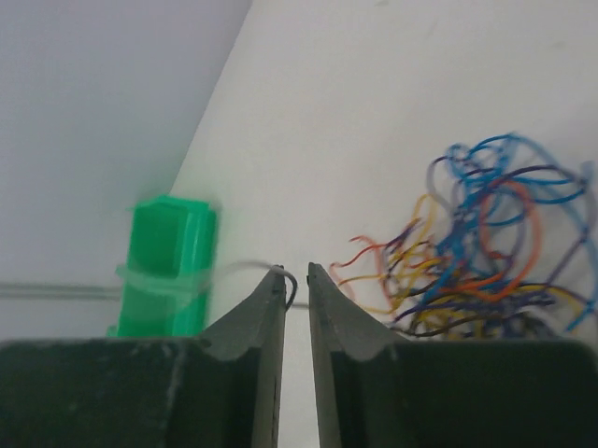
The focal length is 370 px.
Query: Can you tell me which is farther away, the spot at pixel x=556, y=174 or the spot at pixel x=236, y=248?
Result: The spot at pixel x=236, y=248.
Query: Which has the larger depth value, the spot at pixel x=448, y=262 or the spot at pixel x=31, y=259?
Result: The spot at pixel x=31, y=259.
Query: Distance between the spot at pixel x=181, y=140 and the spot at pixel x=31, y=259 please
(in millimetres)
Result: 434 millimeters.
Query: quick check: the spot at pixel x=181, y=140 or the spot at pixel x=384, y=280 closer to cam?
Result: The spot at pixel x=384, y=280.
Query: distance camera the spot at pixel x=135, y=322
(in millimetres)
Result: 592 millimeters.
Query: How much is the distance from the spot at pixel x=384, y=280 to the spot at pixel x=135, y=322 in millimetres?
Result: 482 millimeters.
